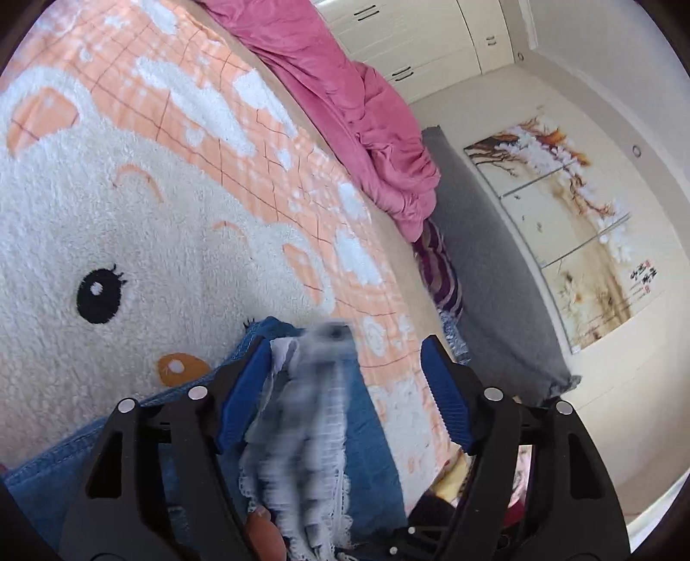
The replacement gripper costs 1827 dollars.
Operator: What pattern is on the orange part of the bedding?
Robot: A grid of crossing lines with white patches
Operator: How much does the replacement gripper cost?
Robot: 1827 dollars
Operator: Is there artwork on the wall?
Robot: Yes, there is.
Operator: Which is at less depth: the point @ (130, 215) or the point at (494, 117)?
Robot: The point @ (130, 215).
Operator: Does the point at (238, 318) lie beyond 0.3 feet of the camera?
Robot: Yep.
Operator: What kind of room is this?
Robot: It looks like a bedroom, with a bed in the foreground.
